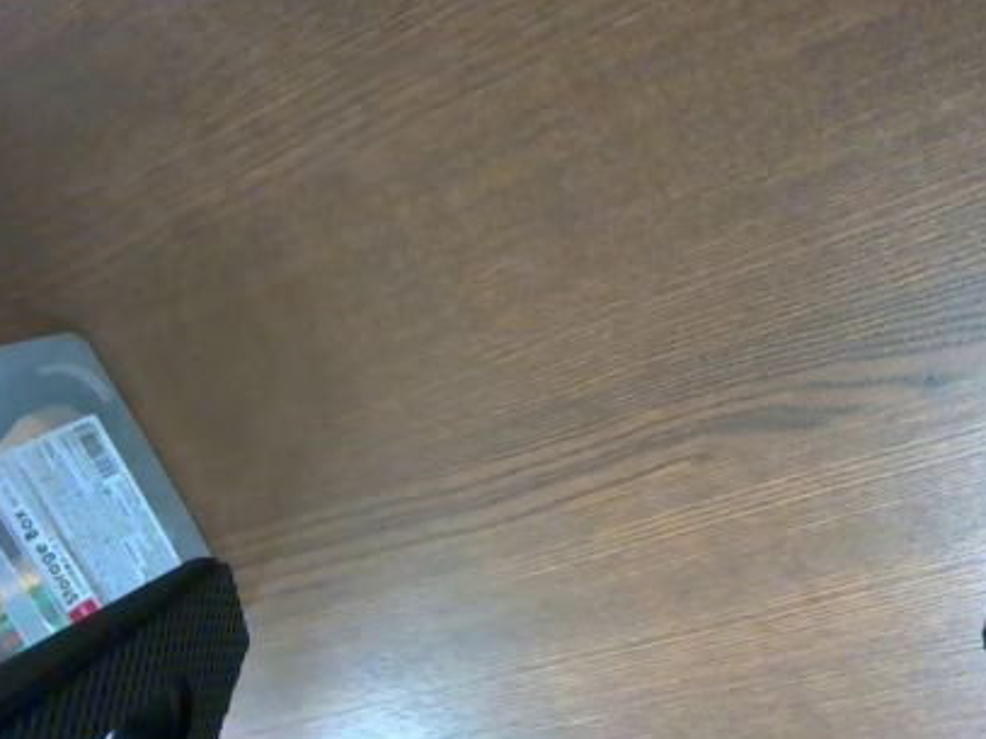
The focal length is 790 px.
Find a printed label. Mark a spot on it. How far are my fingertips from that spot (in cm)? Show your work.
Where the fingertips would meet: pixel (604, 598), depth ≈ 9.5 cm
Printed label: pixel (76, 514), depth ≈ 31.7 cm
Forward = object depth − fingertip depth = 31.7 − 9.5 = 22.2 cm
Right of the fingertips ≈ -21.5 cm
Down from the fingertips ≈ 4.9 cm
Distance = √(forward² + right² + down²) = √(22.2² + (-21.5)² + 4.9²) = 31.3 cm
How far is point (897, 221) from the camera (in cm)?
28.6
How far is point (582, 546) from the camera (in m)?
0.342
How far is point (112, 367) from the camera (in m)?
0.372
